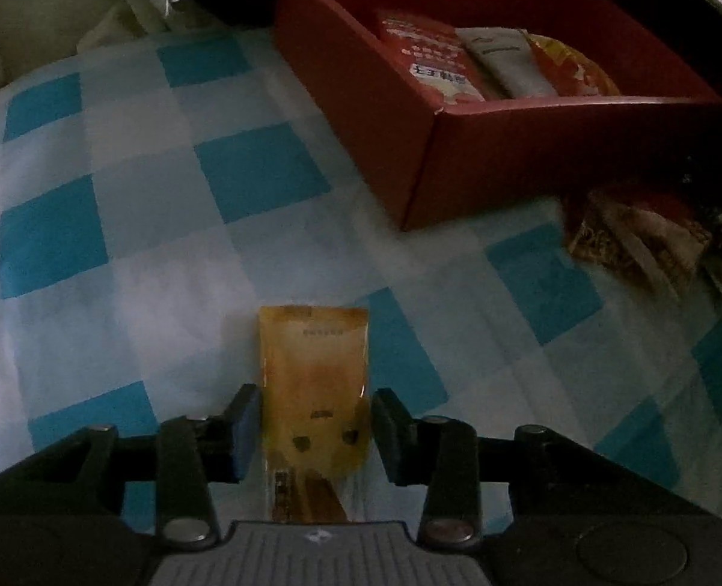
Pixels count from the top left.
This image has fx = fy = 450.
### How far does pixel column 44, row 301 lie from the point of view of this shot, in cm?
15.6 centimeters.

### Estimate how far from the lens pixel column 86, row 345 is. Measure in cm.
15.3 centimeters.

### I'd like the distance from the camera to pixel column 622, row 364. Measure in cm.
20.3 centimeters.

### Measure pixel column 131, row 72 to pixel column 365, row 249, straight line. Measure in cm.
18.9 centimeters.

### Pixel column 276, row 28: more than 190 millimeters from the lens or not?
Yes.

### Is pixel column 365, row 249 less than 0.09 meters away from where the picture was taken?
No.

